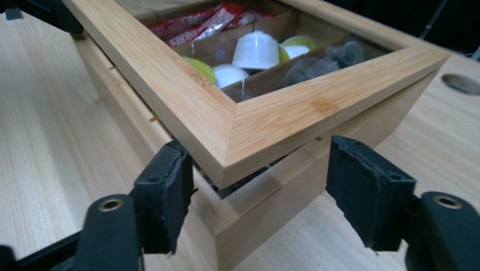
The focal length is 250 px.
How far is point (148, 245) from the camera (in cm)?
6.8
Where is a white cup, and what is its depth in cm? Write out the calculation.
Position in the image: (255, 55)
Endpoints: (236, 50), (277, 50)
Size in pixels = 277 − 236 = 41 px
Physical size ≈ 3.9 cm
Depth = focal length × physical size ÷ size in pixels = 250 × 3.9 ÷ 41 = 23.8 cm
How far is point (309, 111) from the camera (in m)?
0.097
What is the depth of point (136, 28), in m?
0.151
